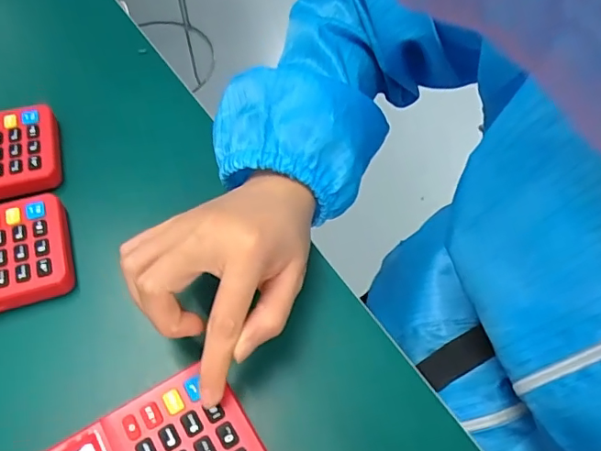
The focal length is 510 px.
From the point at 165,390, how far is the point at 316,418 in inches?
3.68

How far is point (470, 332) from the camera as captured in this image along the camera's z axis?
0.383 metres

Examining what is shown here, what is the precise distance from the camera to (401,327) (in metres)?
0.427

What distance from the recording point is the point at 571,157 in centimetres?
24.6

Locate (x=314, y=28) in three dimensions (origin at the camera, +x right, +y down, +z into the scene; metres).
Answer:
(0.009, -0.138, 0.360)

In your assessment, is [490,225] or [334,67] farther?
[334,67]

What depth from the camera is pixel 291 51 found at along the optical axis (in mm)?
375

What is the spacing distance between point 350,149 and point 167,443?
19.4 cm

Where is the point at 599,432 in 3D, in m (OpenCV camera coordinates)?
(0.136, 0.094, 0.245)

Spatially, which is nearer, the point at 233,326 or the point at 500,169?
the point at 233,326

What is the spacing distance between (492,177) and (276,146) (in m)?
0.121

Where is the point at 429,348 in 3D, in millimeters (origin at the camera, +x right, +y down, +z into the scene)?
(97, 93, 396)

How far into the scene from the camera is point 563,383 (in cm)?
26.5

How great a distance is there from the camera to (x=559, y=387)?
0.874ft

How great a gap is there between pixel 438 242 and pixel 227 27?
132.4 cm

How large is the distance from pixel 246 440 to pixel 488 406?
18.0 centimetres

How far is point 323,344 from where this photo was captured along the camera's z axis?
12.56 inches

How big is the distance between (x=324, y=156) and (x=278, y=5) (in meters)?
1.377

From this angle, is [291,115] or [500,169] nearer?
[500,169]

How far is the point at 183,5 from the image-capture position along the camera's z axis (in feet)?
4.709

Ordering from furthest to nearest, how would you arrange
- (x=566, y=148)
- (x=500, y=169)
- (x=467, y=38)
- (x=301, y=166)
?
(x=467, y=38), (x=301, y=166), (x=500, y=169), (x=566, y=148)

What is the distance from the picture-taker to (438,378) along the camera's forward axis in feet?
1.239

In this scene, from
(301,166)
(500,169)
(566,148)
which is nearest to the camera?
(566,148)
